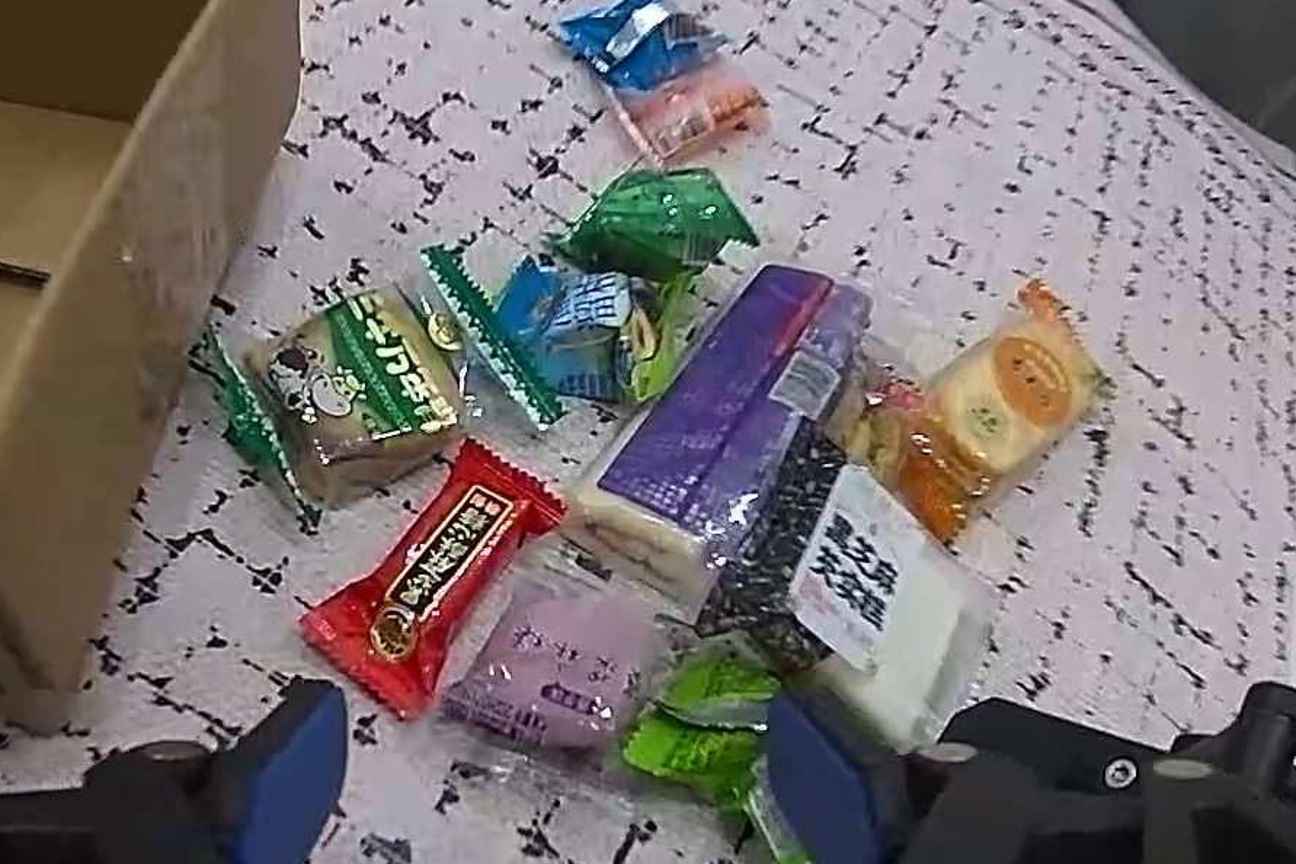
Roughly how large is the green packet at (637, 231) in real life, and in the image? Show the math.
Real span ≈ 5.1 cm
Endpoints: (570, 260), (726, 193)
Apparent span = √((726 − 570)² + (260 − 193)²) = 170 px
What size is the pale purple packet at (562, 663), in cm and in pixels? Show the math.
Real span ≈ 3.8 cm
Endpoints: (496, 621), (637, 712)
Apparent span = √((637 − 496)² + (712 − 621)²) = 168 px
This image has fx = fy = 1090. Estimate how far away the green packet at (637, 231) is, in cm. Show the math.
Depth = focal length × real span / apparent span = 1090 × 5.1 / 170 = 32.7 cm
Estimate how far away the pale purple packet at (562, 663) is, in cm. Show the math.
Depth = focal length × real span / apparent span = 1090 × 3.8 / 168 = 24.7 cm
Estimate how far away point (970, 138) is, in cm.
43.9
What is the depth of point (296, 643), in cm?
24.1
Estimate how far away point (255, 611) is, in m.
0.244
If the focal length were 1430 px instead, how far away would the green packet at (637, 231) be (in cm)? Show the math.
Depth = focal length × real span / apparent span = 1430 × 5.1 / 170 = 42.9 cm
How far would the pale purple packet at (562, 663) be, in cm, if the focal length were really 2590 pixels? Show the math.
Depth = focal length × real span / apparent span = 2590 × 3.8 / 168 = 58.6 cm
